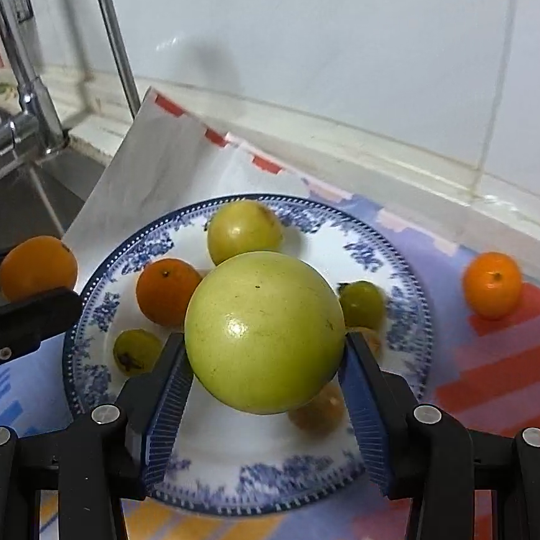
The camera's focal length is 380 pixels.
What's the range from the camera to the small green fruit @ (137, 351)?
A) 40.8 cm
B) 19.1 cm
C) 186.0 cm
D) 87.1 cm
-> B)
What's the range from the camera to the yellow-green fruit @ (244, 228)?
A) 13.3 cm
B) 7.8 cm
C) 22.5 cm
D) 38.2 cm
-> C)
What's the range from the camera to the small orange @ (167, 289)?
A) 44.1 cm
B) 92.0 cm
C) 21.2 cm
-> C)
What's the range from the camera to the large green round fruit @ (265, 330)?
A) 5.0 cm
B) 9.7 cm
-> B)
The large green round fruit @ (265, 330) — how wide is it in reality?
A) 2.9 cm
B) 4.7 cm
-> B)
